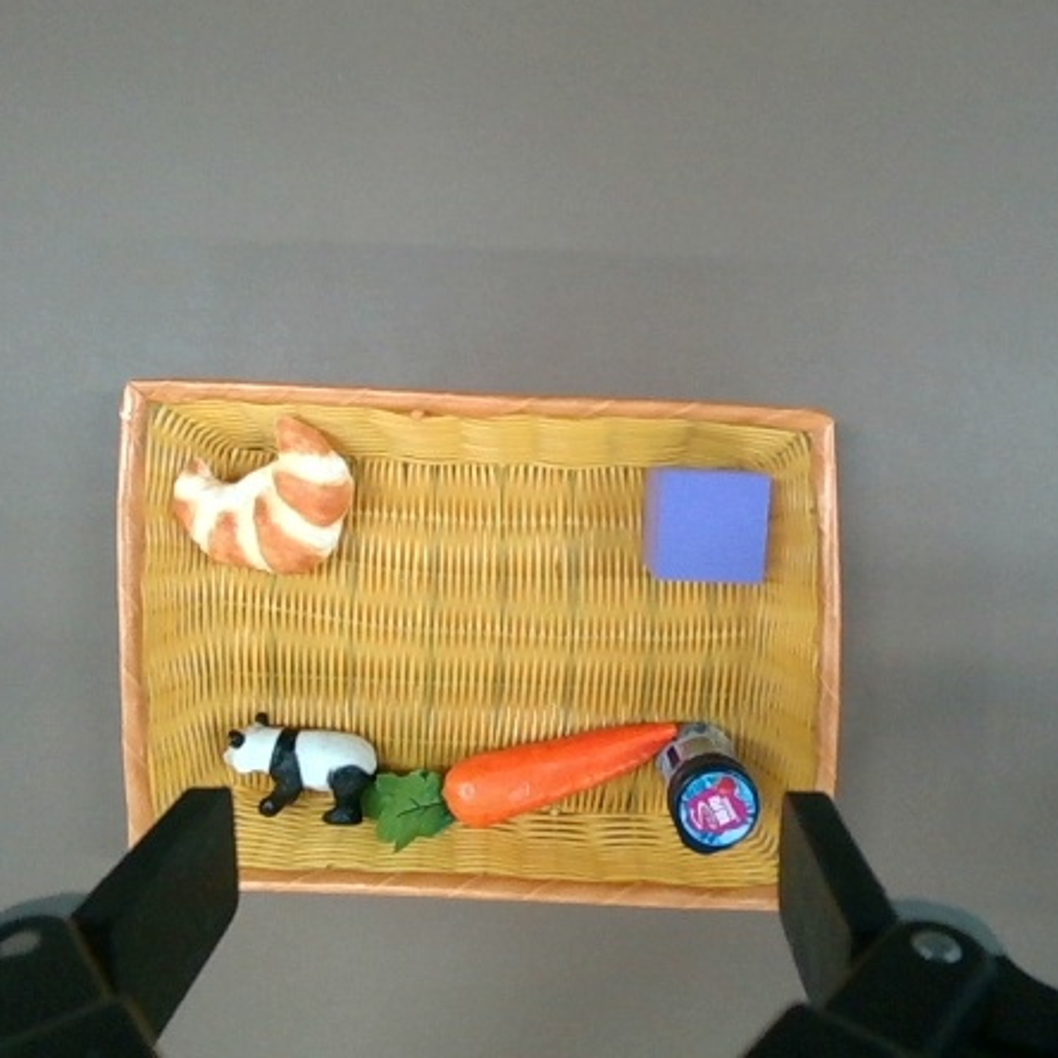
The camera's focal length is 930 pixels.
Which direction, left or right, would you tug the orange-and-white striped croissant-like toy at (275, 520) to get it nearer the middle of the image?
right
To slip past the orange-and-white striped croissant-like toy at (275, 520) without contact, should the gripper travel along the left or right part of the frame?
right
